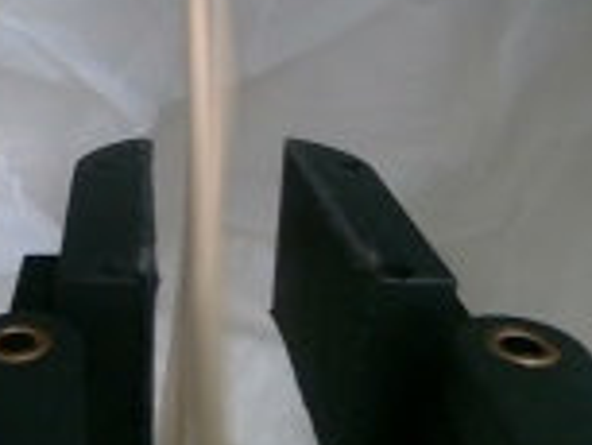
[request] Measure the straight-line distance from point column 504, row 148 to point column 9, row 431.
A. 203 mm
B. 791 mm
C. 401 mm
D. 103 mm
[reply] A.
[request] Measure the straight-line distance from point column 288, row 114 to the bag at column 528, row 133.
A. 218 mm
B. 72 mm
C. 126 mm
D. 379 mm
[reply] B.
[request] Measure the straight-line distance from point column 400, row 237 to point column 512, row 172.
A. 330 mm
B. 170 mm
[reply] B.
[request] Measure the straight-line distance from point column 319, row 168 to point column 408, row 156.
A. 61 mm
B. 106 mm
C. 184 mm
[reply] C.
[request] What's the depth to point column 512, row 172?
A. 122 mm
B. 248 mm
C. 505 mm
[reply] B.
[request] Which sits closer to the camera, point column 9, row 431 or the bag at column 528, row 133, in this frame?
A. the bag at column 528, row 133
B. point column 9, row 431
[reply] B.
